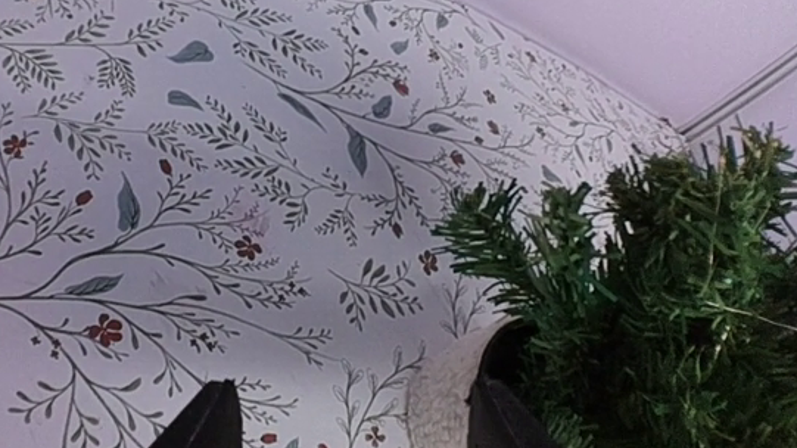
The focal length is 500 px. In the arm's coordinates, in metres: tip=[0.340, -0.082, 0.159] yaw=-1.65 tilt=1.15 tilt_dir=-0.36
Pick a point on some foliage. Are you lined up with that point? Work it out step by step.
Foliage: pixel (673, 367)
Going straight down, the gripper lands at: (181, 427)
Gap right in the image ≈ 0.102 m
Gap up in the image ≈ 0.006 m
Image right, in the arm's axes = (cos(yaw), sin(yaw)) = (cos(-1.65), sin(-1.65)) = (-0.079, -0.997)
Image up, in the arm's axes = (-sin(yaw), cos(yaw)) = (0.997, -0.079)
Move = gap right × image right + gap up × image up = 0.102 × (-0.079, -0.997) + 0.006 × (0.997, -0.079) = (-0.002, -0.102) m
New position = tip + move = (0.340, -0.082) + (-0.002, -0.102) = (0.338, -0.184) m
Distance to move = √((-0.002)² + (-0.102)²) = 0.102 m
Lined up (within 0.02 m)? 0.102 ≥ 0.02, so no
